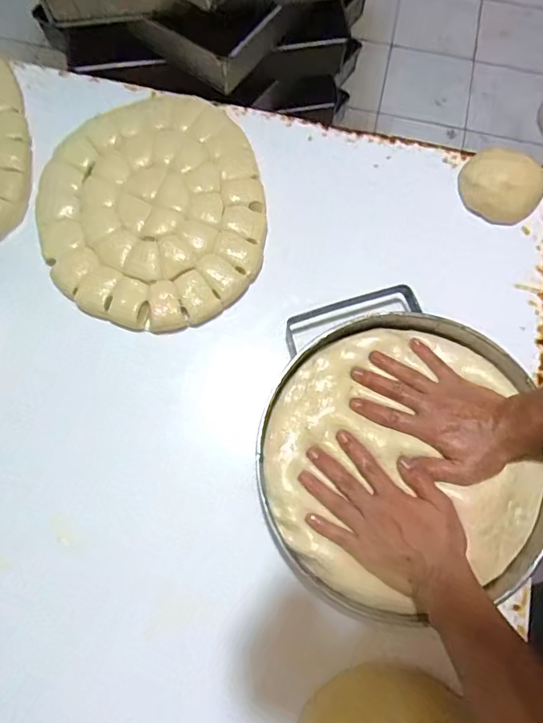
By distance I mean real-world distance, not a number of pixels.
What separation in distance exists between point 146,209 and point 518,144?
152.7cm

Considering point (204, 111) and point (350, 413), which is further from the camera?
point (204, 111)

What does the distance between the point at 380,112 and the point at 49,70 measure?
1281 millimetres

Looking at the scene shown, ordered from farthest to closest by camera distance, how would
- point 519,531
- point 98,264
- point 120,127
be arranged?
point 120,127 > point 98,264 > point 519,531

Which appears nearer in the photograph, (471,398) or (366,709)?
(366,709)

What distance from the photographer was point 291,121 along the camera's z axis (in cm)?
67.7

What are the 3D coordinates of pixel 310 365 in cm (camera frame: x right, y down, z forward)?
(4.5, 0.5, 56.0)

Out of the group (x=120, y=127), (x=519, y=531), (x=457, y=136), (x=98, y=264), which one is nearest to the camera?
(x=519, y=531)

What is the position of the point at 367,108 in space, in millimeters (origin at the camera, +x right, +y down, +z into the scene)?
(329, -866, 1646)

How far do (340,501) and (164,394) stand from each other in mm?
306

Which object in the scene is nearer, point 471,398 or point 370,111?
point 471,398

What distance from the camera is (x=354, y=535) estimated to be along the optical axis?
50.5 centimetres

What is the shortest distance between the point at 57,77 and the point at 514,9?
1.813 m

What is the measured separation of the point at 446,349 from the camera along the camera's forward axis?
1.892ft

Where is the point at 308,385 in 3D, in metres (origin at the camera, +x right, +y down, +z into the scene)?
(0.043, 0.028, 0.554)

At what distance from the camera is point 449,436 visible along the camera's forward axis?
1.694 feet

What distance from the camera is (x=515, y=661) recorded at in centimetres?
35.5

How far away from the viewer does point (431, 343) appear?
22.71 inches

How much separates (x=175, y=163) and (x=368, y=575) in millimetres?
545

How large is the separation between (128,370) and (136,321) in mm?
118

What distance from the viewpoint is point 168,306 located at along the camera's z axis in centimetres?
58.0

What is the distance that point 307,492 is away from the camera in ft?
1.708

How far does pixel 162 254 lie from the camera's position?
1.944 feet
